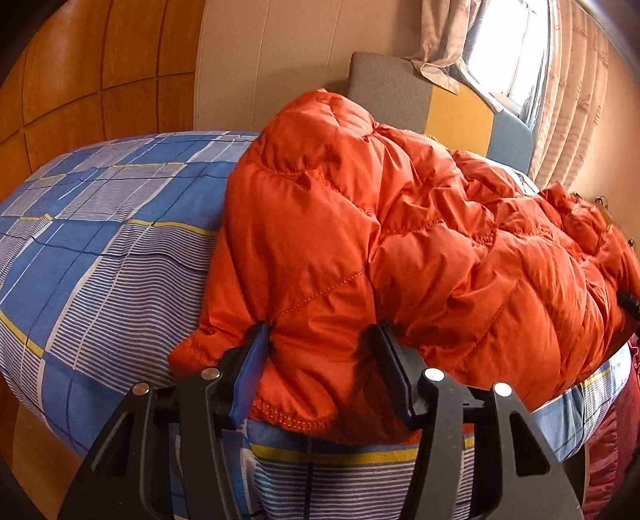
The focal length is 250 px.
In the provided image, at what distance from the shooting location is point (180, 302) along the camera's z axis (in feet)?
0.459

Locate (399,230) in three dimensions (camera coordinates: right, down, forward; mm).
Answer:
(41, -20, 121)

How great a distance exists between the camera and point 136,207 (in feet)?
0.673

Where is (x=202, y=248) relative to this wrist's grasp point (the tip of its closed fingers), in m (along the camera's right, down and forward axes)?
(-0.091, -0.052, 0.048)

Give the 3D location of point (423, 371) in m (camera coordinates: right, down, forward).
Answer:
(0.035, 0.034, 0.072)

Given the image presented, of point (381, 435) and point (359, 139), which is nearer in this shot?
point (381, 435)

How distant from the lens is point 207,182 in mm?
257

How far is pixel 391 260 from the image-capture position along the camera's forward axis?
11.1 centimetres

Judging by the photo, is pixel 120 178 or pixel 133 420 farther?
pixel 120 178

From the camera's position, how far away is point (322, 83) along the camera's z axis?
3.391 ft

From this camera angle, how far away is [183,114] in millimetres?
1035

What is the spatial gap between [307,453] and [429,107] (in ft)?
3.971

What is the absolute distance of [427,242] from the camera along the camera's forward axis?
111mm

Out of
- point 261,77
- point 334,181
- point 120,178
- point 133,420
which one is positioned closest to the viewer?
point 133,420

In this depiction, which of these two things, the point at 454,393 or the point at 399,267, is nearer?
the point at 454,393

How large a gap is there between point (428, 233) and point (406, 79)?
1.105 metres

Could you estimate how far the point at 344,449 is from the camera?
0.322 ft

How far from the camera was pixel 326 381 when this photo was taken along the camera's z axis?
9.9cm

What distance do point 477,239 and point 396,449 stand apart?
0.404ft

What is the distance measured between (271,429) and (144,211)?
0.756 ft

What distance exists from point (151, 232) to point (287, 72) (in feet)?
4.276

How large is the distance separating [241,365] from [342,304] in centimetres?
5.0

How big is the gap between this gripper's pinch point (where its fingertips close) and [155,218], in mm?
191

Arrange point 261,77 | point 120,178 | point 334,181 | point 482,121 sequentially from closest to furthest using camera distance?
point 334,181 < point 120,178 < point 482,121 < point 261,77

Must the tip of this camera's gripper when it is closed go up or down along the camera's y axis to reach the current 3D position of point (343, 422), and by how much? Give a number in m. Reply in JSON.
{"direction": "down", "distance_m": 0.033}

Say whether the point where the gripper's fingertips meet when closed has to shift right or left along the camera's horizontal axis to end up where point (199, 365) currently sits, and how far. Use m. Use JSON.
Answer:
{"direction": "left", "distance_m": 0.054}

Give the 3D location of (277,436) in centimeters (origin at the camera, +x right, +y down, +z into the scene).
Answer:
(-2.0, 8.0, 9.8)
